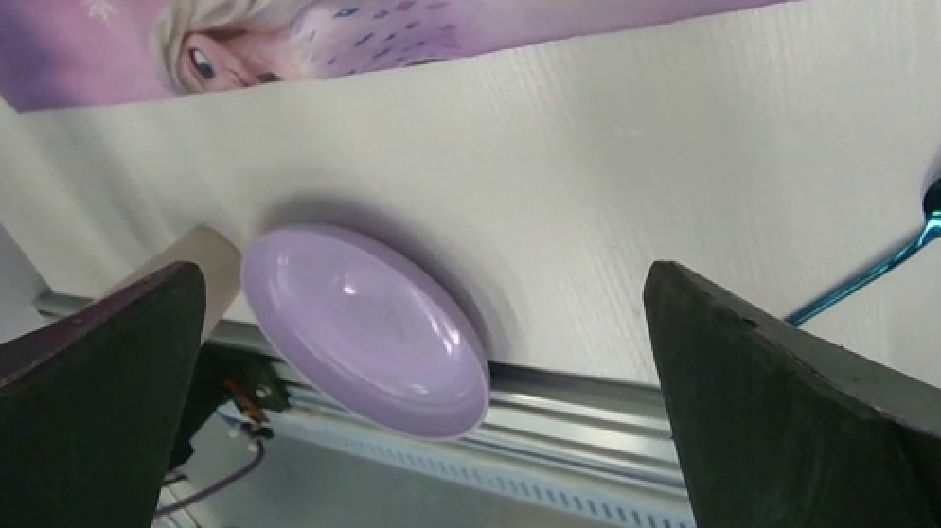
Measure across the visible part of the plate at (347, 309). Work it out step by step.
Physical size ≈ 19.2 cm
Opposite edges: (263, 237), (480, 423)
Size in pixels = sqrt((480 - 263)^2 + (423 - 237)^2) = 286 px
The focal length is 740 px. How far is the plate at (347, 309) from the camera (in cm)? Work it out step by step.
Distance from the camera = focal length * physical size / size in pixels = 740 * 19.2 / 286 = 49.7 cm
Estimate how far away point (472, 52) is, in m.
0.346
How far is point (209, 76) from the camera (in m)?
0.452
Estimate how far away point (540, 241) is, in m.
0.405
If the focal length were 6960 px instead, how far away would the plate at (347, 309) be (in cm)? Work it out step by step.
Distance from the camera = focal length * physical size / size in pixels = 6960 * 19.2 / 286 = 467.2 cm
